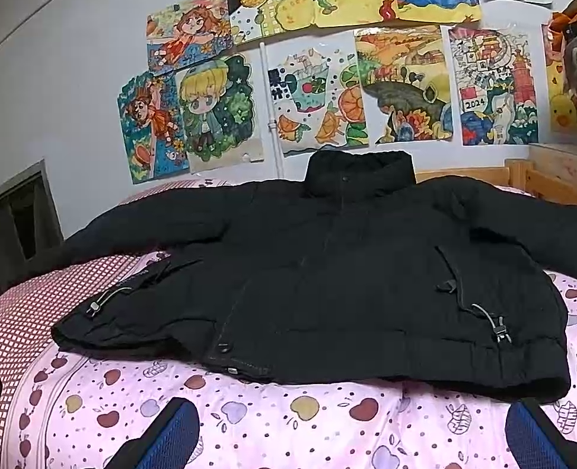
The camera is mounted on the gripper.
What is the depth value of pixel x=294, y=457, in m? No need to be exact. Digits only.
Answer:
0.20
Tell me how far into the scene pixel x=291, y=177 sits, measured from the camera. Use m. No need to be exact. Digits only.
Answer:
1.13
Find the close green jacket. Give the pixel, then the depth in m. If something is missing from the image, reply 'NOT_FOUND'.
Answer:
NOT_FOUND
